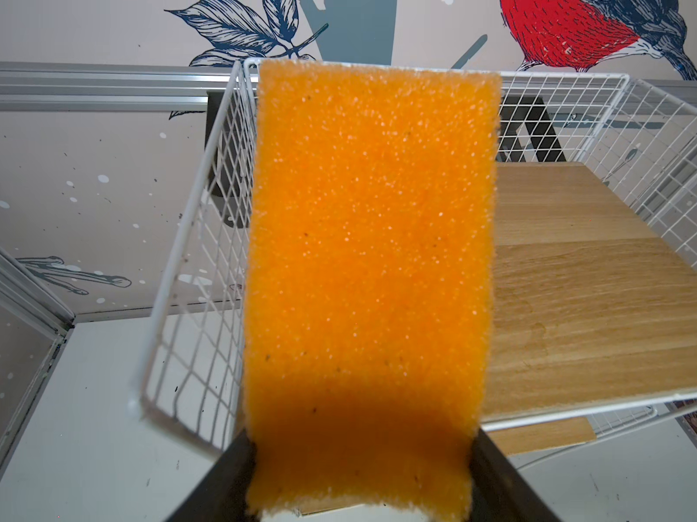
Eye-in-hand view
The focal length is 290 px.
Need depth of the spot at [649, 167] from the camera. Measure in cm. Approx. 53.6 cm.
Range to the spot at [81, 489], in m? Approx. 0.444 m.
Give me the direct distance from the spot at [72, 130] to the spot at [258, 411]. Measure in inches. Approx. 19.5 in.
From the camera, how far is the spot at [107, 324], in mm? Approx. 600 mm.
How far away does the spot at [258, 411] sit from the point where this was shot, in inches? Approx. 2.7 in.
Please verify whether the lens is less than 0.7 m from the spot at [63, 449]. Yes.
